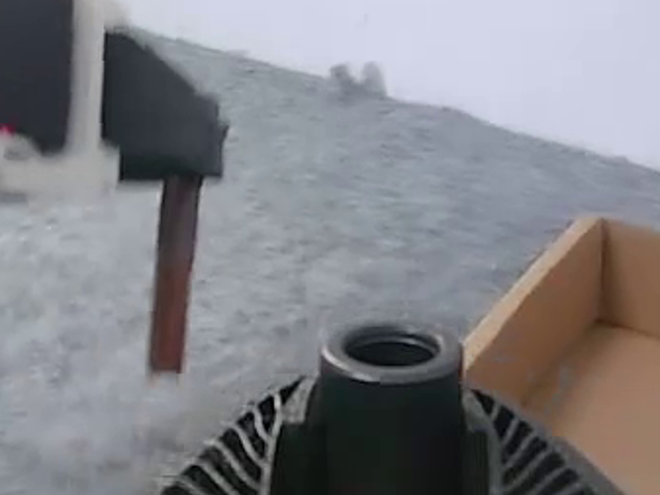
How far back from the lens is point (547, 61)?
45 cm.
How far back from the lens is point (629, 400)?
26 cm.
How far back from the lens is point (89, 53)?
16 cm.
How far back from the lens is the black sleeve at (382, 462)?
11 cm.
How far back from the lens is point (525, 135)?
47 cm.
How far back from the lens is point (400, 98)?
52 cm.
